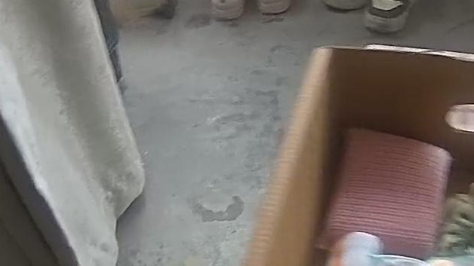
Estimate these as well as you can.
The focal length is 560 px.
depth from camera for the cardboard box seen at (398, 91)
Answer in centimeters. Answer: 43.6
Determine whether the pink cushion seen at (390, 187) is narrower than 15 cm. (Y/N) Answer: Y
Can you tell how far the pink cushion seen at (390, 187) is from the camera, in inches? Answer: 16.9
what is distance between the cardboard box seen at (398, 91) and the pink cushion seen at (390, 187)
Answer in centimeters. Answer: 7.6
